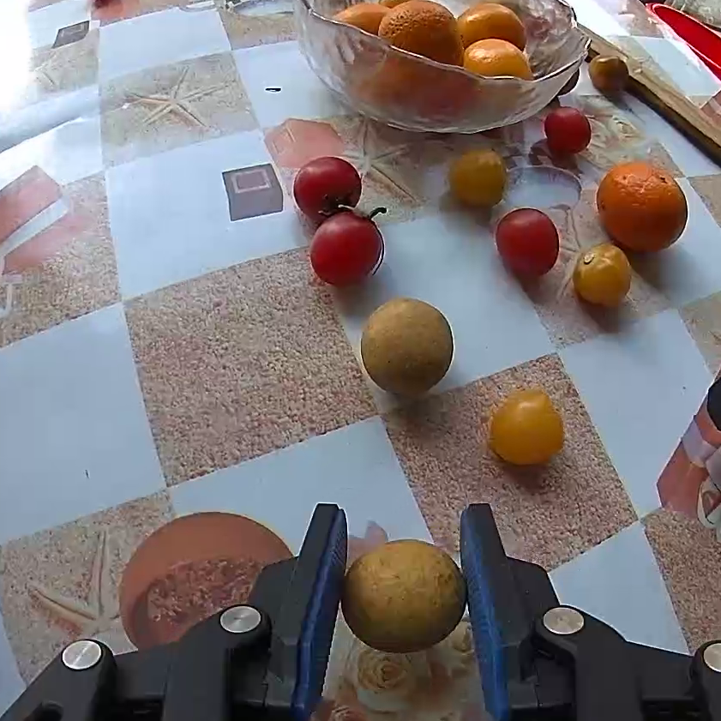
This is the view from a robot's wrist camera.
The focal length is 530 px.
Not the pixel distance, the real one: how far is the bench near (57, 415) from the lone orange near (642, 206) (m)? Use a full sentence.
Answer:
The real-world distance between the bench near (57, 415) and the lone orange near (642, 206) is approximately 0.22 m.
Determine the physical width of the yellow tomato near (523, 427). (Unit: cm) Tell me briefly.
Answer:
The yellow tomato near (523, 427) measures 2 cm across.
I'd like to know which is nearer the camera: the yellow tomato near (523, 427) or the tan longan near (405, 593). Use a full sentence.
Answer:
In the comparison between the yellow tomato near (523, 427) and the tan longan near (405, 593), the closer to the camera is the tan longan.
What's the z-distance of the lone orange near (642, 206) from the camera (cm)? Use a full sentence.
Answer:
Seen from the camera, the lone orange near (642, 206) lies at a depth of 18 cm.
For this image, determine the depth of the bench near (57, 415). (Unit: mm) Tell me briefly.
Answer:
The depth of the bench near (57, 415) is 137 mm.
